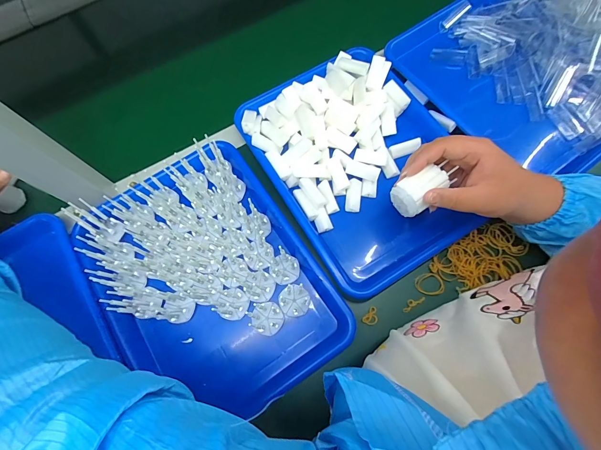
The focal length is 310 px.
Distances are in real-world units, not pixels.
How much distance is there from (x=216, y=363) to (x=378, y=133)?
38.0 centimetres

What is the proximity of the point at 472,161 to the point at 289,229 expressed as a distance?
22.2 cm

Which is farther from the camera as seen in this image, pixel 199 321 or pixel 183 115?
pixel 183 115

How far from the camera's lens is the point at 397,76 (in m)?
0.47

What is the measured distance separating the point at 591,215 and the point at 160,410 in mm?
437

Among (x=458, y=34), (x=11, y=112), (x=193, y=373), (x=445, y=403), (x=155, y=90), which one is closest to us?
(x=445, y=403)

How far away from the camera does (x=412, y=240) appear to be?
1.355ft

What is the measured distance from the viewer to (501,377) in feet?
0.67

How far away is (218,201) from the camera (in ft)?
1.39

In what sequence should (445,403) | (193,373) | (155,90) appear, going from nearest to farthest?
(445,403) → (193,373) → (155,90)

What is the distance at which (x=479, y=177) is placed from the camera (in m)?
0.33

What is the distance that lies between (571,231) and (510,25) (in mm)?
345

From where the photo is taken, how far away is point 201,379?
0.37m

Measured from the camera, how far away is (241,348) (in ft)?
1.28

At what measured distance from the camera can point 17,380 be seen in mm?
220

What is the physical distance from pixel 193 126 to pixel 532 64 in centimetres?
61.0

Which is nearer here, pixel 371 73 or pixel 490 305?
pixel 490 305

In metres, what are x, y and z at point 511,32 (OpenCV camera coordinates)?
(0.323, -0.295, 0.471)

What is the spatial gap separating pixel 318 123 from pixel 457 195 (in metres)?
0.21

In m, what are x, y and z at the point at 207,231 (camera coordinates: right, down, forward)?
(-0.124, 0.008, 0.412)

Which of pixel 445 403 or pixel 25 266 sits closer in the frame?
pixel 445 403

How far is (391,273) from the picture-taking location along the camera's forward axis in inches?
15.74

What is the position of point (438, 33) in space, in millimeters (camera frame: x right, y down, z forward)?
(231, -321, 515)
